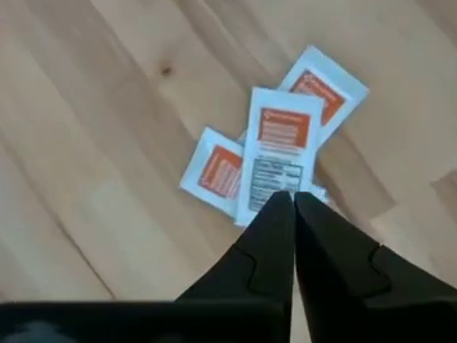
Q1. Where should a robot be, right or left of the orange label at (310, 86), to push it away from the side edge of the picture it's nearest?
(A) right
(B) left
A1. A

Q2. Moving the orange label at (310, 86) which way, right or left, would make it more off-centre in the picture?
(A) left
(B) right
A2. B

